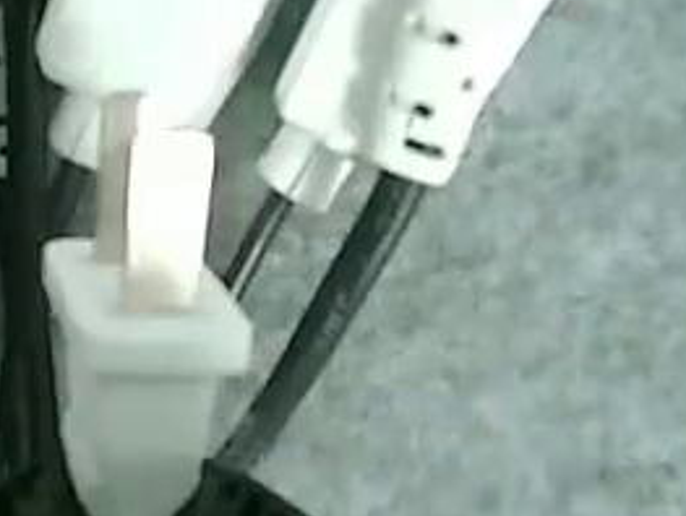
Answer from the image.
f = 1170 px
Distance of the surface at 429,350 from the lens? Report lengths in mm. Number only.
154
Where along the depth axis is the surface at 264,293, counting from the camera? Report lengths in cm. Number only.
15.3
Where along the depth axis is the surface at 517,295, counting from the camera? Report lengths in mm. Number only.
153
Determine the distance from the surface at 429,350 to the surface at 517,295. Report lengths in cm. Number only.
1.3
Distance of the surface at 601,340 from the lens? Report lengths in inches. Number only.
6.1
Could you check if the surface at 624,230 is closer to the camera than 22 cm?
Yes.
